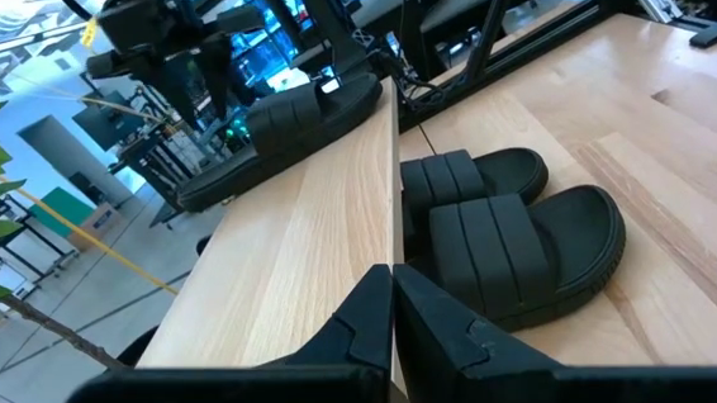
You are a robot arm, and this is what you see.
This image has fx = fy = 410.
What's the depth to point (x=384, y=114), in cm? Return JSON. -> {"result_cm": 37.6}
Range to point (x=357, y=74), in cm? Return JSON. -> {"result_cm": 65.2}
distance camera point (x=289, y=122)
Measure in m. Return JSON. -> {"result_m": 0.386}
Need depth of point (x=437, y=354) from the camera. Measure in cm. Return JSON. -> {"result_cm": 6.6}
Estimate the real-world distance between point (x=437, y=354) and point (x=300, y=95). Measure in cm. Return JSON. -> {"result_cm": 35.5}
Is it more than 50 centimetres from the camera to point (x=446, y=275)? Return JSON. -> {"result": false}
